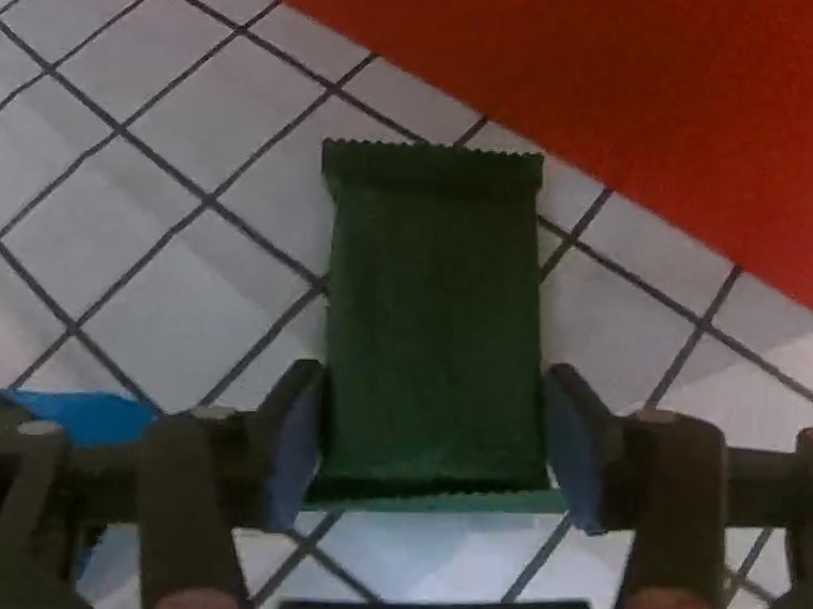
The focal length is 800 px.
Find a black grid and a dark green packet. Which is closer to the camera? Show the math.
Black grid: pixel (87, 126), depth ≈ 21.0 cm
Dark green packet: pixel (432, 406), depth ≈ 14.3 cm
Compare the depths: 14.3 < 21.0
Answer: dark green packet
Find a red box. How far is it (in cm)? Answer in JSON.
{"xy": [783, 67], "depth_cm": 13.2}
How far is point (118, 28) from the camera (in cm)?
23.2
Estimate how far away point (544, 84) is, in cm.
18.5
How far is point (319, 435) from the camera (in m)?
0.131
